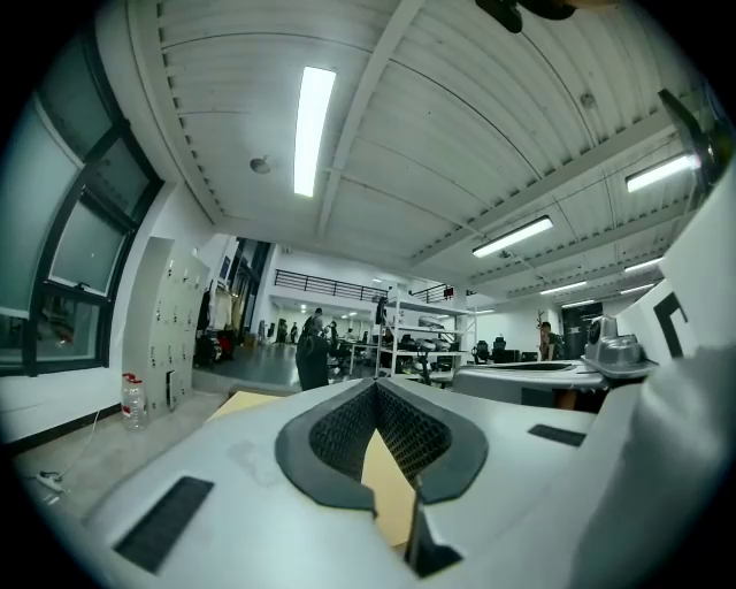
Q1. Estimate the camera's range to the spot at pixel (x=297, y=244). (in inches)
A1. ~111.6 in

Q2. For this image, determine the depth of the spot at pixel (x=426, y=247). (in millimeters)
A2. ~2982 mm

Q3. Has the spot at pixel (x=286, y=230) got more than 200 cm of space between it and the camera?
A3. yes

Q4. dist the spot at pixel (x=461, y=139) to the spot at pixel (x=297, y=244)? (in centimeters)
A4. ~272.6 cm

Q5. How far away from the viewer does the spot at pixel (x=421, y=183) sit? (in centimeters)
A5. ~168.7 cm

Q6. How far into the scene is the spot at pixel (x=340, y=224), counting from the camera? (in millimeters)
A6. ~2574 mm

